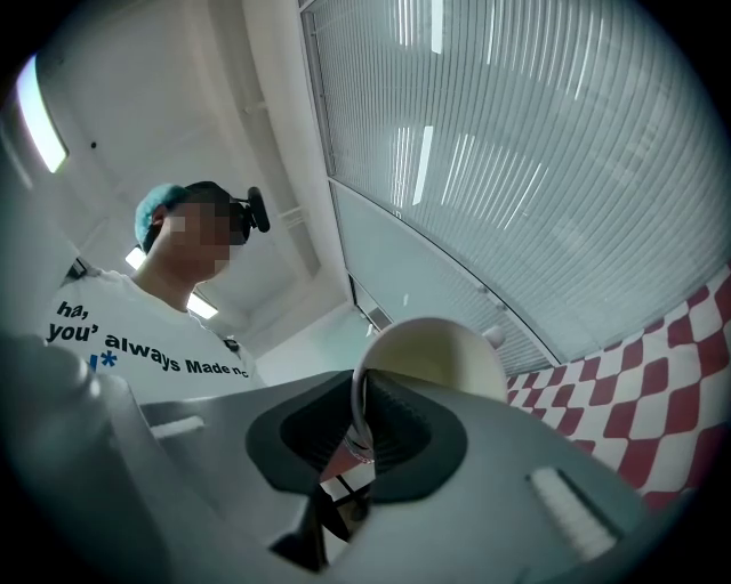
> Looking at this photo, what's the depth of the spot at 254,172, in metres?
1.74 m
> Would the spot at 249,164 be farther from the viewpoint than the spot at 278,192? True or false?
false
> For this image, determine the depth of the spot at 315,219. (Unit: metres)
2.12 m
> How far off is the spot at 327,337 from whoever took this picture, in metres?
2.93 m
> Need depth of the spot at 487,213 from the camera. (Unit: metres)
0.48 m
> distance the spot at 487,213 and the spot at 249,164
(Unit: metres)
2.49 m
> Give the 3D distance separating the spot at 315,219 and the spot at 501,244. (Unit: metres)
2.10 m
